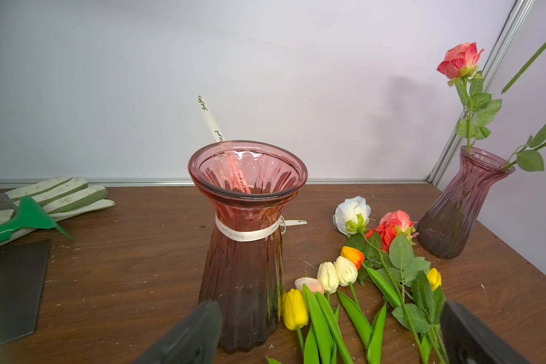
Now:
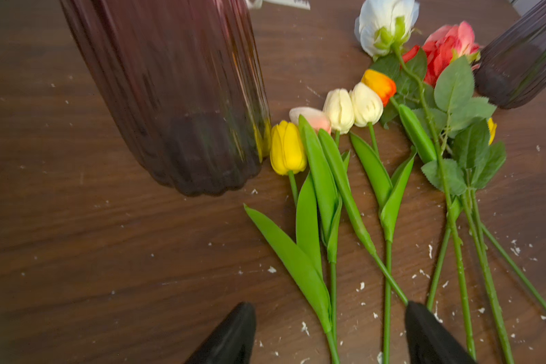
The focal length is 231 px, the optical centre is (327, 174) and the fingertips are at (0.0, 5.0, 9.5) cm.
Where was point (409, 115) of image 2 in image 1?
[374, 275]
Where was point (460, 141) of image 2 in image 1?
[415, 289]
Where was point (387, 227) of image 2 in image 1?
out of view
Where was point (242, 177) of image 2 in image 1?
[266, 334]
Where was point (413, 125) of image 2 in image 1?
[379, 281]
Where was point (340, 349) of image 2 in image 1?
out of view
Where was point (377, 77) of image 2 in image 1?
[350, 250]
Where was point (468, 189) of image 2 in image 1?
[431, 326]
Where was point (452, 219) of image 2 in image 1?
[425, 355]
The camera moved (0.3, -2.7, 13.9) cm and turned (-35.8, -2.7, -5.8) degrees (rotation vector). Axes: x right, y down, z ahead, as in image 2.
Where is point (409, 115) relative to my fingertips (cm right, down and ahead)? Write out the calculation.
Same point in image 1: (374, 275)
Lens distortion: small, but non-square pixels can throw off triangulation
Depth ~ 25.0 cm
Right of the camera ~ 8.8 cm
Down from the camera ~ -6.0 cm
Offset = (right, down, depth) - fingertips = (8.8, -6.0, 25.0) - (0.0, 5.0, 9.5) = (8.8, -11.0, 15.5) cm
Is that point where the fingertips would close? no
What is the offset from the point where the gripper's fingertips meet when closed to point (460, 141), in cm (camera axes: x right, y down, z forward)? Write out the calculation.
Same point in image 1: (415, 289)
Lens distortion: small, but non-square pixels can throw off triangulation
Depth ~ 26.1 cm
Right of the camera ~ 15.1 cm
Down from the camera ~ -3.5 cm
Offset = (right, down, depth) - fingertips = (15.1, -3.5, 26.1) - (0.0, 5.0, 9.5) = (15.1, -8.5, 16.6) cm
Is that point where the fingertips would close? no
